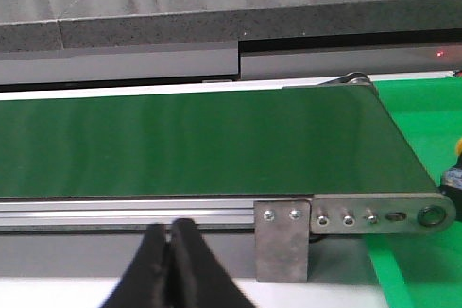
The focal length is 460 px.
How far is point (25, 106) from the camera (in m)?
0.435
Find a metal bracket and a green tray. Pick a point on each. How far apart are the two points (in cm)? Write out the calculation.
Metal bracket: pixel (282, 241), depth: about 30.2 cm
Green tray: pixel (419, 283), depth: about 30.5 cm
Offset across the image: about 9.3 cm
Depth offset = 30.5 - 30.2 = 0.3 cm
Straight-line distance = sqrt(offset across the image^2 + depth offset^2) = sqrt(9.3^2 + 0.3^2) = 9.3 cm
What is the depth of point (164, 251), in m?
0.096
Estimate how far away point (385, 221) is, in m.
0.284
